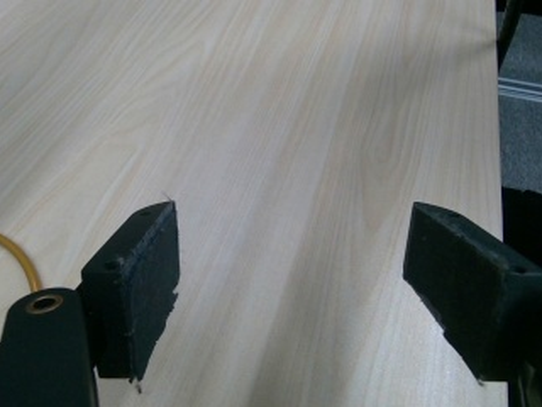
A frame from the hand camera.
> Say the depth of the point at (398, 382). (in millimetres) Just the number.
165
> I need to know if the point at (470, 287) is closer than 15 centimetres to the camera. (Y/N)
Y
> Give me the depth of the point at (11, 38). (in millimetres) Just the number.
326
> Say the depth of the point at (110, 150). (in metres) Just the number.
0.247
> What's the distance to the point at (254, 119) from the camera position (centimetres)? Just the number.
26.1
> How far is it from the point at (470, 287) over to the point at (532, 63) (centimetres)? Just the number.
168.4
